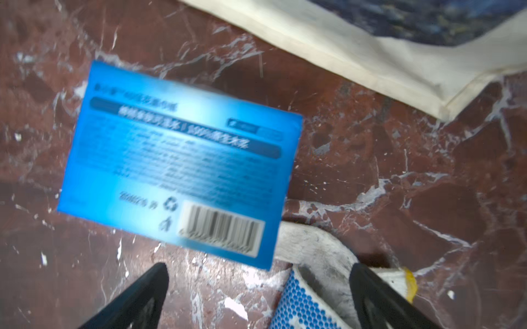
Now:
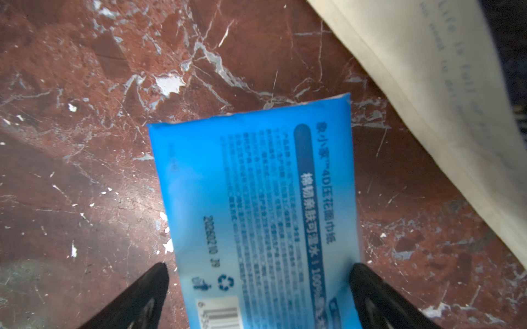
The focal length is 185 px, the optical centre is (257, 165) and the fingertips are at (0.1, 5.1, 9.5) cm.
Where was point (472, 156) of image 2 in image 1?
[330, 44]
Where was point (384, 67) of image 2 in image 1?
[231, 9]
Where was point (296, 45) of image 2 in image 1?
[168, 24]
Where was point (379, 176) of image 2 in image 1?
[271, 91]
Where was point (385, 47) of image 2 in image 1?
out of view
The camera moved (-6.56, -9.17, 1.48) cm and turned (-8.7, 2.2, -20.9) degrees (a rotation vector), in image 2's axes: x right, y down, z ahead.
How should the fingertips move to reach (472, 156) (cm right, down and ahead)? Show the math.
In image 1: (330, 44)
Lens distortion: small
With the camera's turn undone = (330, 44) rotated by (8.7, -2.2, 20.9) degrees = (376, 41)
Parallax in y = 41 − 156 = -115 px
Pixels from centre = 41 − 165 = -124 px
Depth = (focal length × move down − pixels from centre × move ahead) / parallax = (185 × (-9.17) − (-124) × 1.48) / (-115) = (-1696.45 − (-183.52)) / (-115) = -1512.93 / (-115) = 13.2 cm
Right of the camera = (x − centre x) × depth / focal length = (472 − 257) × 13.2 / 185 = 15.3 cm
Down from the camera = (y − centre y) × depth / focal length = (156 − 165) × 13.2 / 185 = -0.6 cm
Offset = (right, down, depth) − fingertips = (15.3, -0.6, 13.2) − (0.1, 5.1, 9.5) = (15.2, -5.7, 3.7) cm
Between the fingers? no
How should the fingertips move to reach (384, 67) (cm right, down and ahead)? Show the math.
In image 1: (231, 9)
Lens distortion: small, but non-square pixels can throw off triangulation
Depth by eye ≈ 13.1 cm
Right of the camera ≈ 9.0 cm
Down from the camera ≈ -6.5 cm
Offset = (right, down, depth) − fingertips = (9.0, -6.5, 13.1) − (0.1, 5.1, 9.5) = (8.9, -11.6, 3.6) cm
Between the fingers? no
